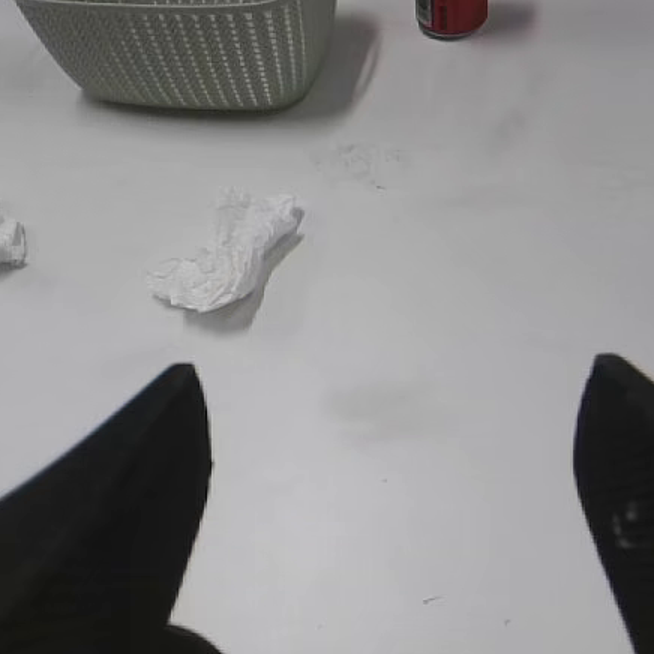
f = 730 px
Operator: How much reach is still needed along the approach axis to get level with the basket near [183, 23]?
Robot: 14.7in
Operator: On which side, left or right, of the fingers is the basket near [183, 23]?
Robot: Left
